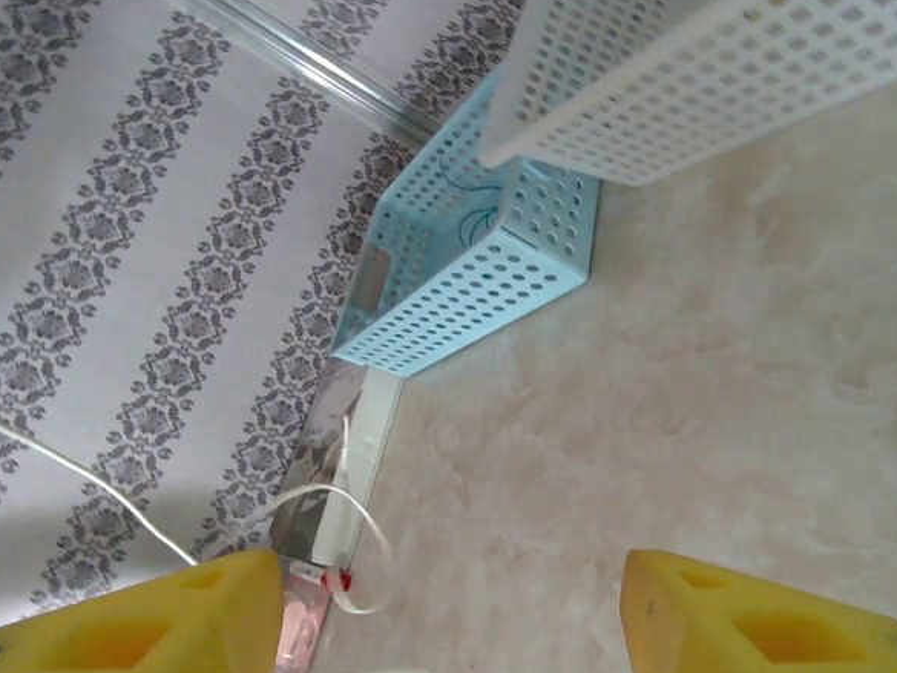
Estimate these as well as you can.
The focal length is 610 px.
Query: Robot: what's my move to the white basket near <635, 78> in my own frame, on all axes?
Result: right 8.0cm / up 6.6cm / forward 21.2cm
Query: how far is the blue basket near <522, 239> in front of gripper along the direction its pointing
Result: 30.2cm
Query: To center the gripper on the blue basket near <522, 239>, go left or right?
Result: right
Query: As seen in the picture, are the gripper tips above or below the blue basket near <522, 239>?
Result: below
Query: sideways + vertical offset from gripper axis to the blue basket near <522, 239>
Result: right 4.6cm / down 2.8cm
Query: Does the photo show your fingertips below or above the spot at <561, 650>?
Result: above
